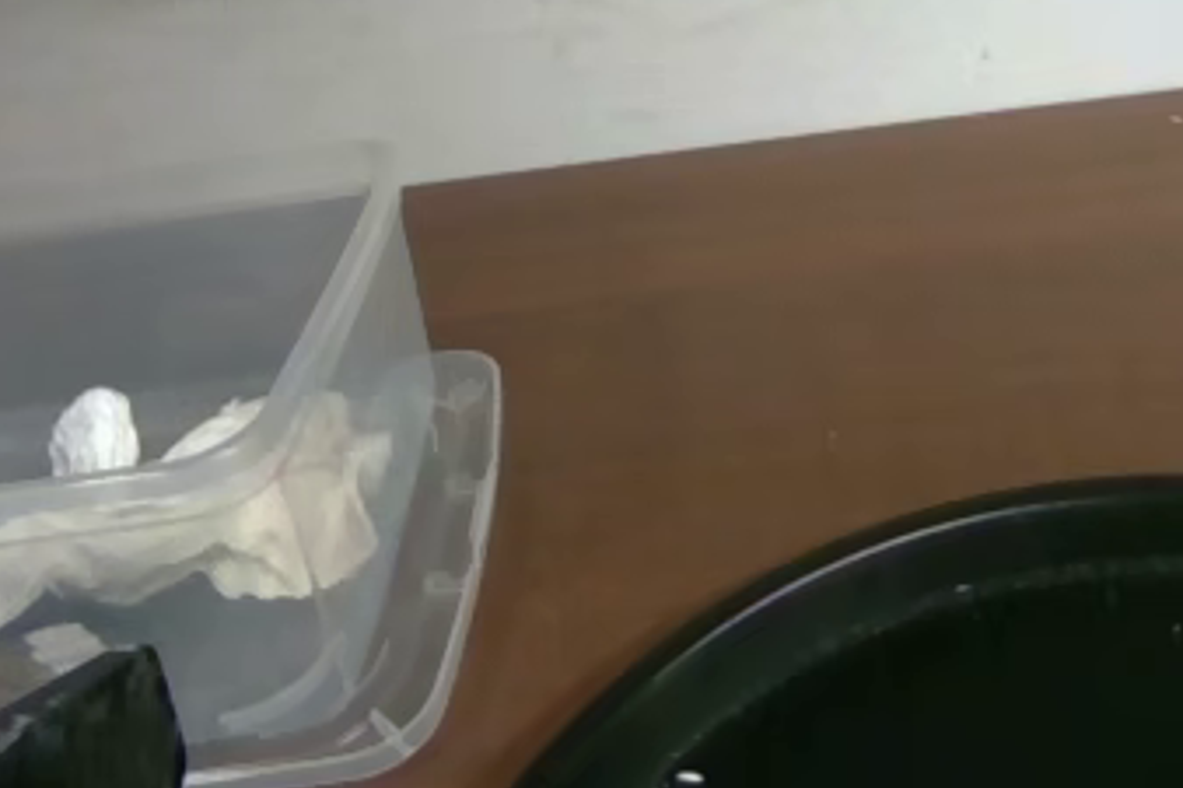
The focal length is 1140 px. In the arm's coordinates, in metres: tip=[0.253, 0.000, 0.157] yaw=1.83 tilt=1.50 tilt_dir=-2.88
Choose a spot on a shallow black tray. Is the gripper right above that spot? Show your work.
Shallow black tray: at (950, 737)
Where the gripper would land: below the image
Offset right in the image: about 0.035 m
Offset up in the image: about 0.125 m
Image right, in the arm's axes = (cos(yaw), sin(yaw)) = (cos(1.83), sin(1.83)) = (-0.256, 0.967)
Image up, in the arm's axes = (-sin(yaw), cos(yaw)) = (-0.967, -0.256)
Move = offset right * image right + offset up * image up = 0.035 * (-0.256, 0.967) + 0.125 * (-0.967, -0.256) = (-0.130, 0.002) m
New position = tip + move = (0.253, 0.000) + (-0.130, 0.002) = (0.123, 0.002) m
Distance to move = sqrt((-0.130)^2 + 0.002^2) = 0.130 m
Lined up (within 0.02 m)? 0.130 >= 0.02, so no
